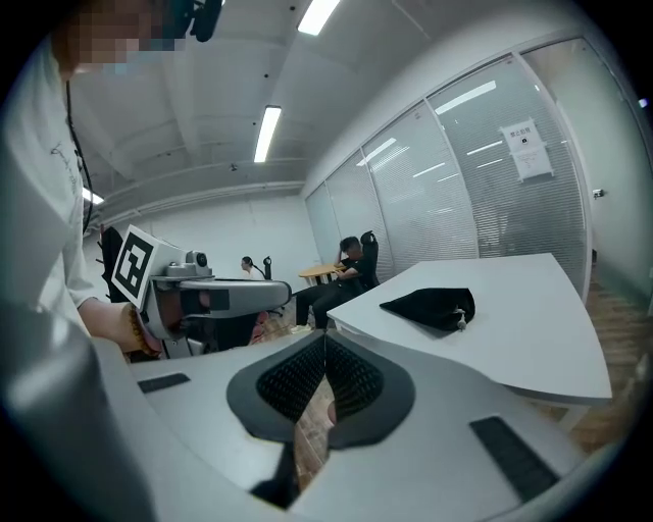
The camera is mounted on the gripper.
The bag at [434, 307] closer than 3.5 ft to the lens? Write 1 for yes and 0 for no.

1

The spot at [286, 289] closer than 1 ft to the lens? Write 1 for yes and 0 for no.

1

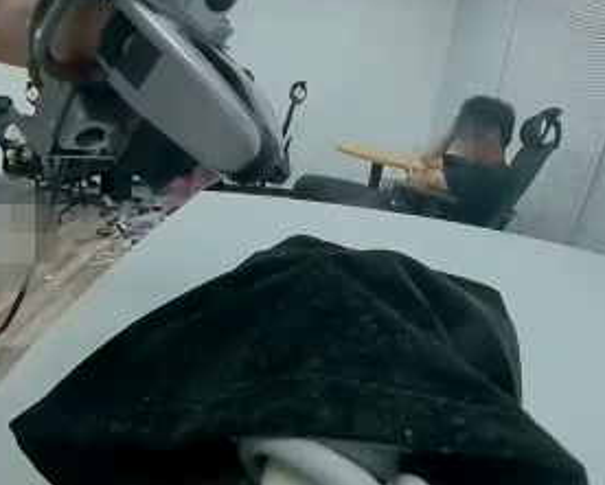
The spot at [535, 130] closer than 2.8 ft to the lens? Write 1 for yes and 0 for no.

0

The spot at [75, 49] closer than 1 ft to the lens? Write 1 for yes and 0 for no.

1

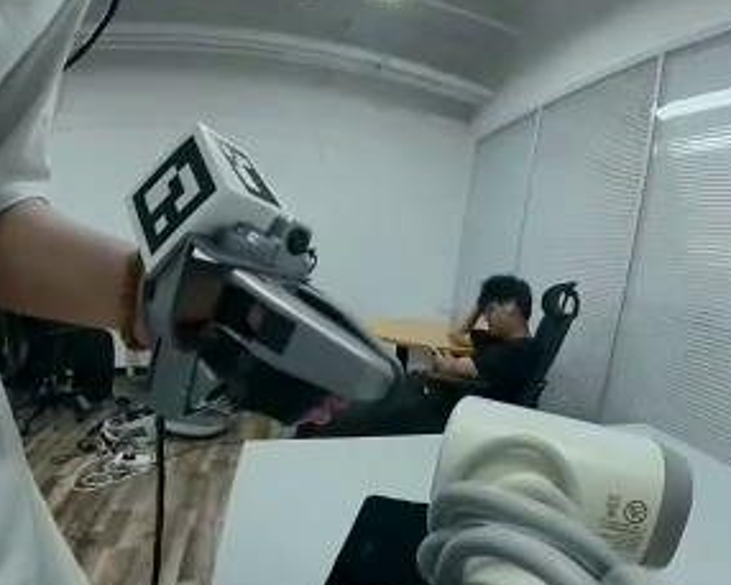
The spot at [693, 292] closer than 6.3 ft to the lens? Write 1 for yes and 0 for no.

1

The spot at [228, 277] closer than 1 ft to the lens? Write 1 for yes and 0 for no.

1

